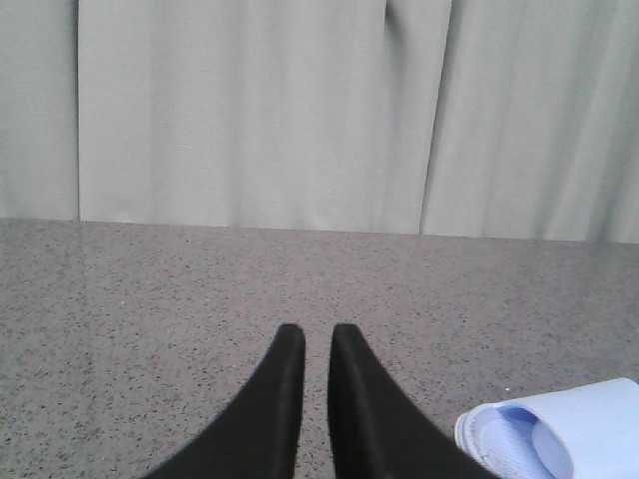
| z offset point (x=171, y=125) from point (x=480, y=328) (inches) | 3.6 |
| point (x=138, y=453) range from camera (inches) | 11.3 |
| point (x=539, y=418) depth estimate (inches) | 10.9 |
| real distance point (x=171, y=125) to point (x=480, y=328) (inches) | 15.0 |
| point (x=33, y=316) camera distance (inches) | 15.7 |
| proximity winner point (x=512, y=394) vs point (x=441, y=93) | point (x=512, y=394) |
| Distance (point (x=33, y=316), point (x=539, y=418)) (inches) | 14.7 |
